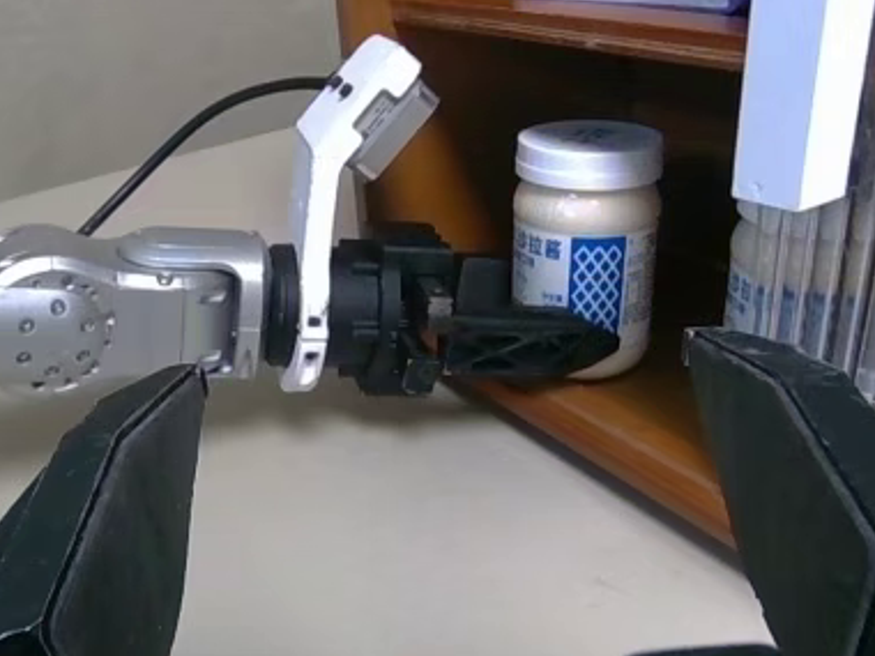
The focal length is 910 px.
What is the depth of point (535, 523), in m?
0.307
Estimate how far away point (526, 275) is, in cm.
33.0
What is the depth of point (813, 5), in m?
0.195
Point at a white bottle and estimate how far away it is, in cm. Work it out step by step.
Location: (586, 208)
Edges: (514, 245), (652, 252)
Apparent size = sqrt((652 - 514)^2 + (252 - 245)^2) = 138 px
Physical size: about 4.9 cm
Distance = focal length * physical size / apparent size = 910 * 4.9 / 138 = 32.3 cm
